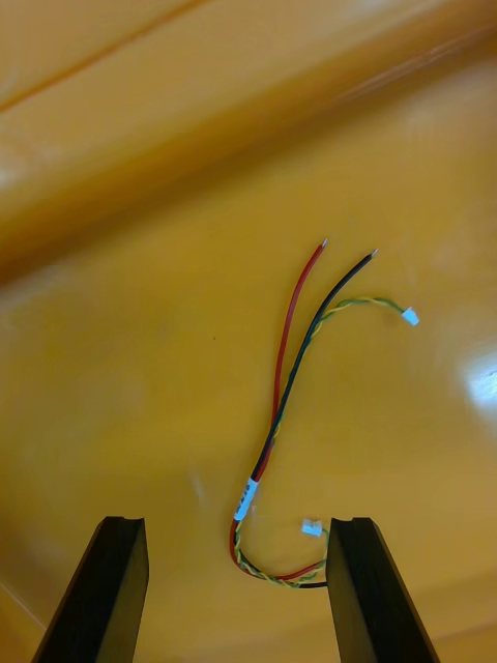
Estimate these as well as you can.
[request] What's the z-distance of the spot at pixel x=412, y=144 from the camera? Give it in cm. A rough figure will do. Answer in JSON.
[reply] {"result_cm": 13}
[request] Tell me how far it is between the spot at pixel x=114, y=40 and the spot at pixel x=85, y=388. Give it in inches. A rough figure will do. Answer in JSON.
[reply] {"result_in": 5}
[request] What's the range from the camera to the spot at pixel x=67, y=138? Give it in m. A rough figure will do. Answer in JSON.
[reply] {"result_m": 0.07}
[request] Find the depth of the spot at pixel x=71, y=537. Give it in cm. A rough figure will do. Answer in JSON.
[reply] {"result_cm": 19}
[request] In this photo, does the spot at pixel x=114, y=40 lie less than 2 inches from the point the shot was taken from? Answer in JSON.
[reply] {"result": false}
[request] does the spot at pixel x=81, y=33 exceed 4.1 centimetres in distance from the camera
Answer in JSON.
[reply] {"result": true}
